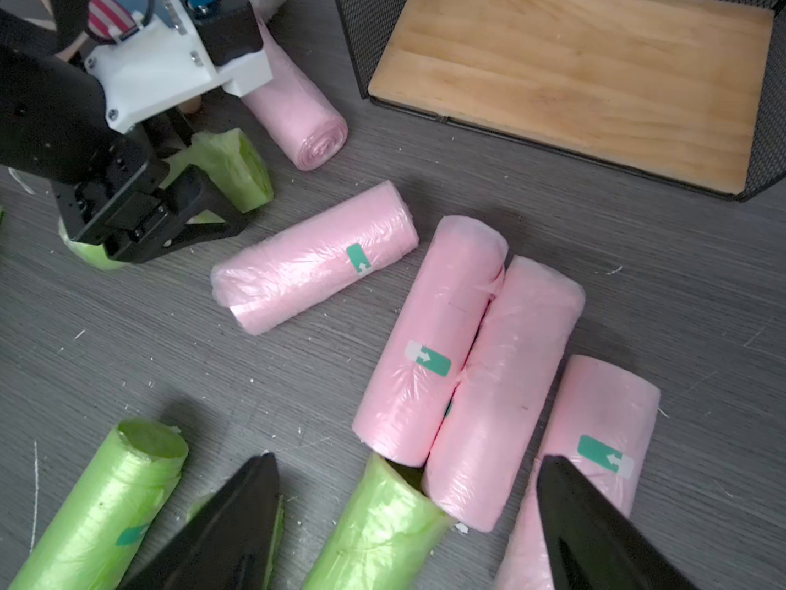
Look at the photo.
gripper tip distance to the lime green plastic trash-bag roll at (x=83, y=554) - 26 centimetres.
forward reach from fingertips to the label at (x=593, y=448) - 7 centimetres.
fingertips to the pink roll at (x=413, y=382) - 12 centimetres.
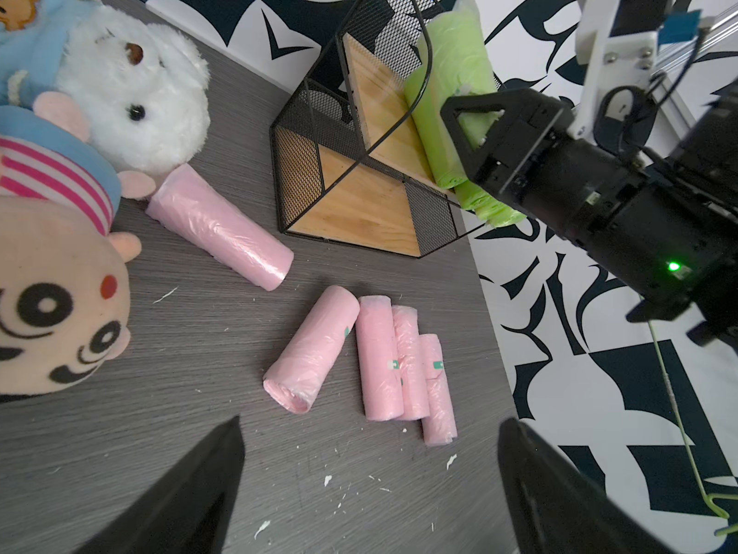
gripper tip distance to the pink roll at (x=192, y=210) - 26 centimetres.
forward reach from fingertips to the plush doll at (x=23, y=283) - 7 centimetres.
